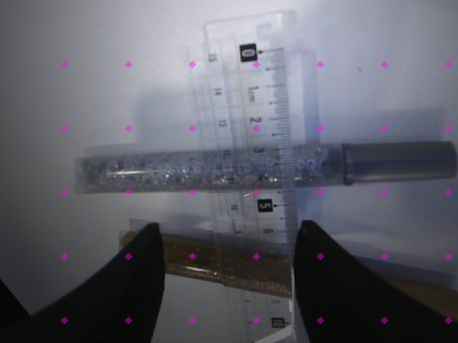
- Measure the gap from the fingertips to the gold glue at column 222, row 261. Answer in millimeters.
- approximately 24mm
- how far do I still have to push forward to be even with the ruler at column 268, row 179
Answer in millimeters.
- approximately 9mm
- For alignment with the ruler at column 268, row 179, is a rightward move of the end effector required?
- yes
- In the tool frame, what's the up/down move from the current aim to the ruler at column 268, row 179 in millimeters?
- up 16mm
